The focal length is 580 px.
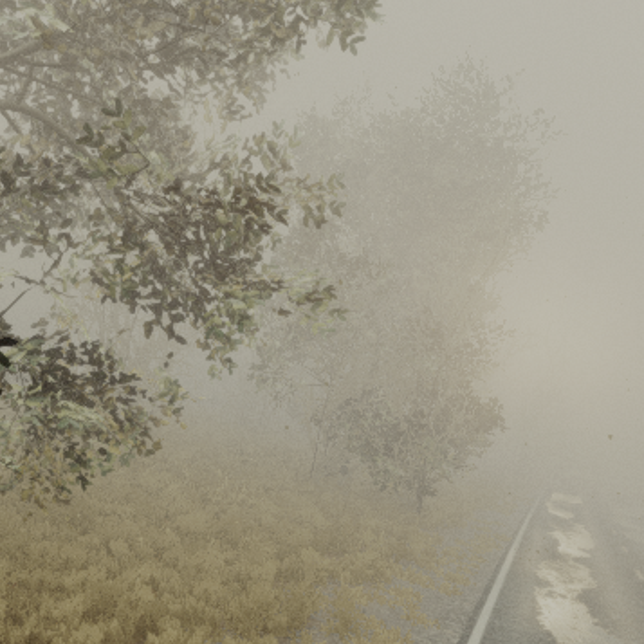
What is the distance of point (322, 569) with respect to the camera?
11591mm

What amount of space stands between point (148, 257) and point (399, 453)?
545 inches

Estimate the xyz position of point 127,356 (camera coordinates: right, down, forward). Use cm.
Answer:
(-861, 159, 2513)

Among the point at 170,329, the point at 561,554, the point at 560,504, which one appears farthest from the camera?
the point at 560,504

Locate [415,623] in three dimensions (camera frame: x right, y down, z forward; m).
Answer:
(1.67, 5.42, 10.11)

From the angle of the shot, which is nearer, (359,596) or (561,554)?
(359,596)

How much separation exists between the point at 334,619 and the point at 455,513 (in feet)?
42.2

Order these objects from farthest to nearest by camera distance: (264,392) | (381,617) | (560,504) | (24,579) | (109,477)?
1. (264,392)
2. (560,504)
3. (109,477)
4. (381,617)
5. (24,579)

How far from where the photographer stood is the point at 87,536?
1008cm

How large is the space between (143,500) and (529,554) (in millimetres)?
11799

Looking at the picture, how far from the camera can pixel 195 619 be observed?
317 inches

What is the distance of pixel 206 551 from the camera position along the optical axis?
1138 cm

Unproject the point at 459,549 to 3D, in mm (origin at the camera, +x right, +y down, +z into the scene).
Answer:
(3993, 6711, 16699)

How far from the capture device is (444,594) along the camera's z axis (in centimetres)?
1220

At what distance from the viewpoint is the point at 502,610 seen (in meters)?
11.4

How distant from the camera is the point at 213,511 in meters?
14.2

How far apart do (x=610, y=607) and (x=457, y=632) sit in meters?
5.44

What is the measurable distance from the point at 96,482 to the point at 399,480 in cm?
1007

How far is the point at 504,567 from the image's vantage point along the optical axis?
50.1ft

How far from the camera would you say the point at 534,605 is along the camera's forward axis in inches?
479

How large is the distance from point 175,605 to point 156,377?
1787 centimetres

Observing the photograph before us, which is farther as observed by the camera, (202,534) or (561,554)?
(561,554)

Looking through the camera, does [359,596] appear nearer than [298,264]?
Yes
